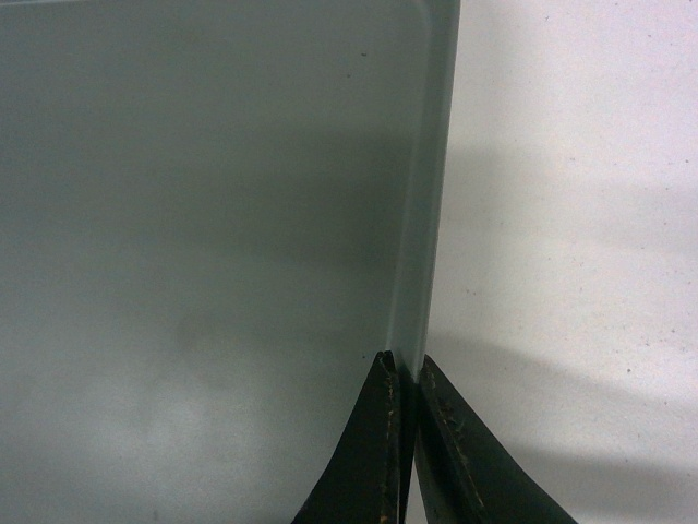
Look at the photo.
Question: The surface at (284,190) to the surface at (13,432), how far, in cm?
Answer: 9.8 cm

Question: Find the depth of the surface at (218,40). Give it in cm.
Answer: 14.1 cm

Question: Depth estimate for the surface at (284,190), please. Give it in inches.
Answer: 4.9 in

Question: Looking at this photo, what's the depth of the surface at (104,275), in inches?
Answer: 4.9 in

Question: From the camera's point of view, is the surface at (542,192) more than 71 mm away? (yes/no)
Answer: yes

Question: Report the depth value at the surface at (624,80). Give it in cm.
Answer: 13.3 cm

